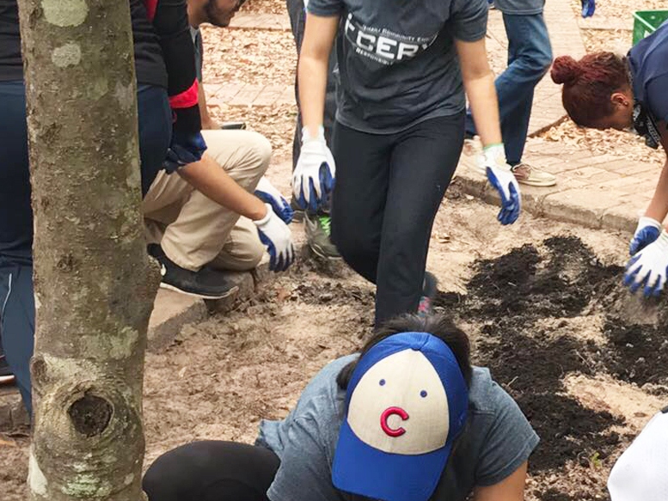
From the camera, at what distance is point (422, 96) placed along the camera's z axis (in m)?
4.10

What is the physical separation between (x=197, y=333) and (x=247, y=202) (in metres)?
1.23

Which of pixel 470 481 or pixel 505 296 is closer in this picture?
pixel 470 481

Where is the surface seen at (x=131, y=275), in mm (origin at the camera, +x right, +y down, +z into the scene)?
(-223, 28, 1601)

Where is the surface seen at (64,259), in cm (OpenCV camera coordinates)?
(-29, 1, 156)

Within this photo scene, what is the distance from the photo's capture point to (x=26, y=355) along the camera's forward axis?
344 cm

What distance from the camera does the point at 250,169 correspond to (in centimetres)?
486

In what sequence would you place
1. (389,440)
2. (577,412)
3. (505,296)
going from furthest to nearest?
(505,296), (577,412), (389,440)

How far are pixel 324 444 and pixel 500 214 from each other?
2055mm

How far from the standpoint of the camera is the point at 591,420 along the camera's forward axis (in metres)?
3.97

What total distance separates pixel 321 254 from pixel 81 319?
3.73m

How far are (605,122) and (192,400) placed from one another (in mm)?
1533

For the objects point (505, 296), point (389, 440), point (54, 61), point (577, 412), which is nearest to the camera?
point (54, 61)

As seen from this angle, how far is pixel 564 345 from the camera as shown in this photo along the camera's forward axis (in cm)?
453

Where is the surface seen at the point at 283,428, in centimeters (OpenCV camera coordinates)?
(-9, 33, 267)

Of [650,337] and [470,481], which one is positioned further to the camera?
[650,337]

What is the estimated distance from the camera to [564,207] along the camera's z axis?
18.8 feet

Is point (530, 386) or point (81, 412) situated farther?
point (530, 386)

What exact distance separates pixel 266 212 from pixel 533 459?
0.98m

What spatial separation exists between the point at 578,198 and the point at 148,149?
2.84 metres

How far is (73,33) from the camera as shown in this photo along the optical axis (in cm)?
150

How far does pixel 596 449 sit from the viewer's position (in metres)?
3.81

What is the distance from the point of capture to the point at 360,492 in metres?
2.37
